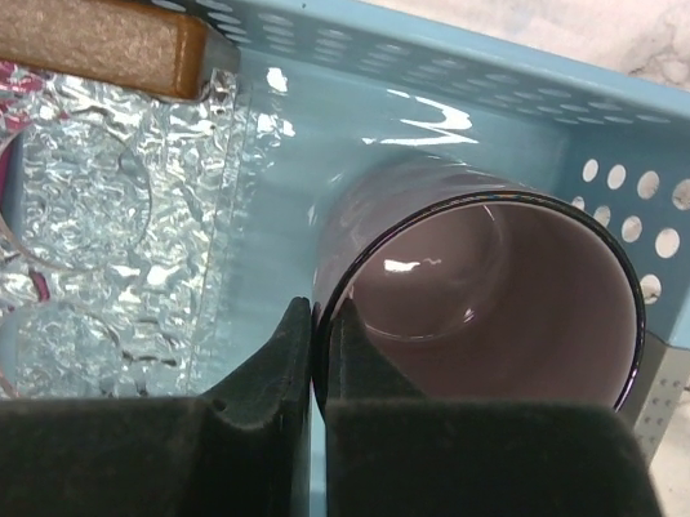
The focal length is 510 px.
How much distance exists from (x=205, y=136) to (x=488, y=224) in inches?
4.61

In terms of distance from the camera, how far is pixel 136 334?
217mm

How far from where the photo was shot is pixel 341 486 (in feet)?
0.101

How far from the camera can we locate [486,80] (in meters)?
0.137

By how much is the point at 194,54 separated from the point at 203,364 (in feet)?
0.481

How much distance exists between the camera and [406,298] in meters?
0.211

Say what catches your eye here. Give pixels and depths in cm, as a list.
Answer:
- tray [449,56]: 11.8 cm
- brown bar [61,23]: 10.8 cm
- mauve cup [502,295]: 20.1 cm

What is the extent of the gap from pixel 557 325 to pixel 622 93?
7.6 cm

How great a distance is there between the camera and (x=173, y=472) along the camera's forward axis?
0.033 m

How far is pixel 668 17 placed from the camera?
194 millimetres

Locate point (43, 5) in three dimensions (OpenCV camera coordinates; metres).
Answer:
(-0.065, -0.055, 0.107)

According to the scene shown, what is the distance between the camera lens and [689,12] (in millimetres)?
194

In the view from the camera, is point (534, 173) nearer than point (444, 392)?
No

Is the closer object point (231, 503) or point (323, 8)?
point (231, 503)

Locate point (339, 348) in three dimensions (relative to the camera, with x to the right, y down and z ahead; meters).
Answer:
(-0.001, 0.018, 0.102)

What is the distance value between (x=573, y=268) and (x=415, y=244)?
6.7 cm

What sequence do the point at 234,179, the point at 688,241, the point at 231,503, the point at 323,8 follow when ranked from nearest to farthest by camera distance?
the point at 231,503 < the point at 323,8 < the point at 688,241 < the point at 234,179

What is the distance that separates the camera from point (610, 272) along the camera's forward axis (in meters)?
0.131
